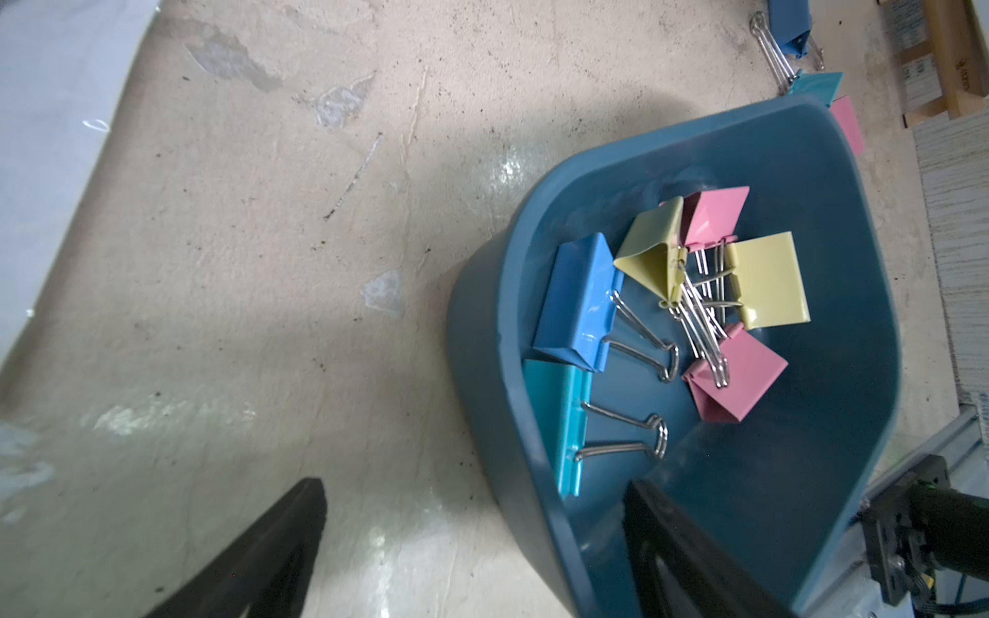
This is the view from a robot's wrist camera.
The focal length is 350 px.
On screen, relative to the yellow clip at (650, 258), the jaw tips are lower.
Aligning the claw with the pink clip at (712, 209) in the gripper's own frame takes 0.124 m to the right and 0.045 m up.
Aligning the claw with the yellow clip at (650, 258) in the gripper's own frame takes 0.078 m to the right and 0.032 m up.
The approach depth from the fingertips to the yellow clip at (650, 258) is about 0.092 m.
